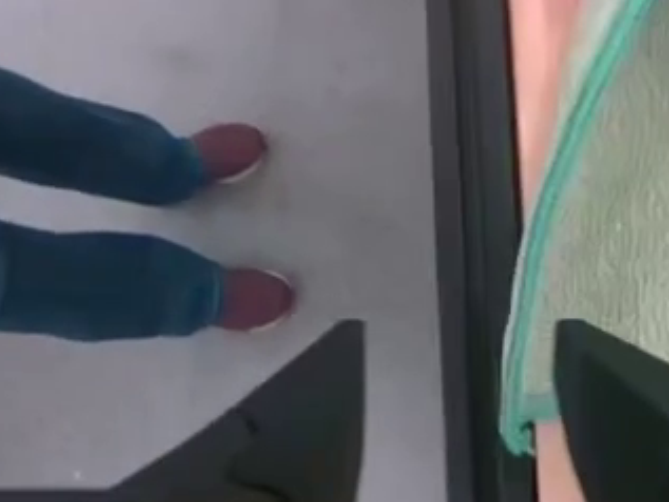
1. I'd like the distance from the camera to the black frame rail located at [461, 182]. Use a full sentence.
The camera's distance to the black frame rail located at [461, 182] comes out to 6.4 inches.
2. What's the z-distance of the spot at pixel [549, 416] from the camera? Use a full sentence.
From where the picture was taken, the spot at pixel [549, 416] is about 5.8 inches away.
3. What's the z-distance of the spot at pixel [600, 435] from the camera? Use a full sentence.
The spot at pixel [600, 435] lies at roughly 3.3 inches from the camera.
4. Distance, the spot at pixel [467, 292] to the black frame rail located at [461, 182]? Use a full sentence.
The straight-line distance between the spot at pixel [467, 292] and the black frame rail located at [461, 182] is 1.0 inches.
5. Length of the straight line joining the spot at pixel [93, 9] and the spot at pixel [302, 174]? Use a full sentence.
The segment joining the spot at pixel [93, 9] and the spot at pixel [302, 174] has a length of 23.3 inches.
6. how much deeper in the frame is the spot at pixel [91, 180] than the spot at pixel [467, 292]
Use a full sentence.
Measured from the camera, the spot at pixel [91, 180] sits behind the spot at pixel [467, 292] by 34.0 inches.
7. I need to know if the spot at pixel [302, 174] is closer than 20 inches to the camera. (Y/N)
N
